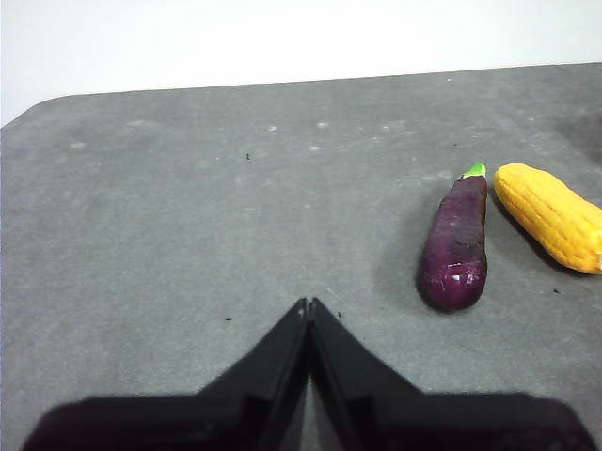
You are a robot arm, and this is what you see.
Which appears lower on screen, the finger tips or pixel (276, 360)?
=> In the frame, pixel (276, 360) appears lower than the finger tips.
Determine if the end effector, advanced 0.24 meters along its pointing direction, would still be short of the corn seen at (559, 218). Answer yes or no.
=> No.
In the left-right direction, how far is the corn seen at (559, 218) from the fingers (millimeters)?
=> 176 millimeters right or so.
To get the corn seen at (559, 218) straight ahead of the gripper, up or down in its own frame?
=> In the gripper's own frame, pointing straight at the corn seen at (559, 218) requires the gripper to move down.
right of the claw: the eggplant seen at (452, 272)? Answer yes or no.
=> Yes.
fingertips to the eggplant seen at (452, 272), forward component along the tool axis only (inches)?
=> About 4.5 inches, forward only.
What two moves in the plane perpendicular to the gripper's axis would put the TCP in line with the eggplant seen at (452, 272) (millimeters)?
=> The gripper should go 86 millimeters right and 43 millimeters down.
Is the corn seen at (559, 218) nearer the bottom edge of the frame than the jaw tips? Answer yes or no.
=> No.
